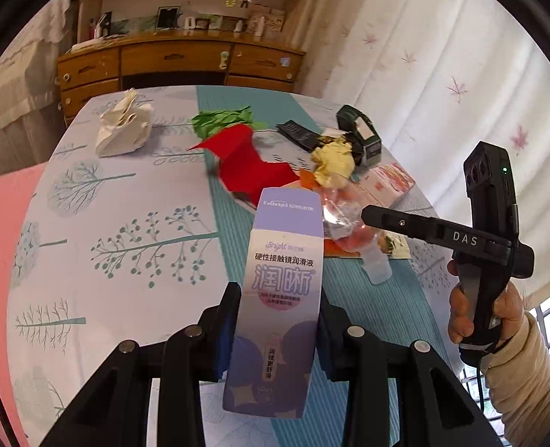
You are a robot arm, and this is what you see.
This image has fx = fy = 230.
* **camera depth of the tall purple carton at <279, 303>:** 89 millimeters
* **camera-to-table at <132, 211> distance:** 194 millimeters
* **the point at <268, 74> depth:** 892 millimeters
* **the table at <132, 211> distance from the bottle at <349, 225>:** 222 millimeters
